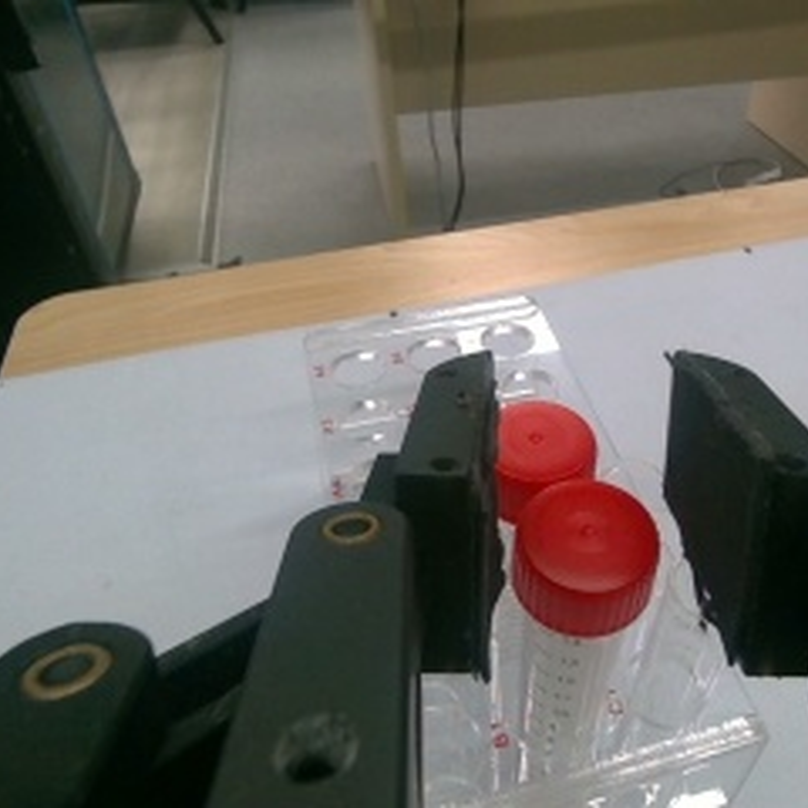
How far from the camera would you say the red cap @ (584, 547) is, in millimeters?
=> 94
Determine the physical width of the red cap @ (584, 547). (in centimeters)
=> 1.9
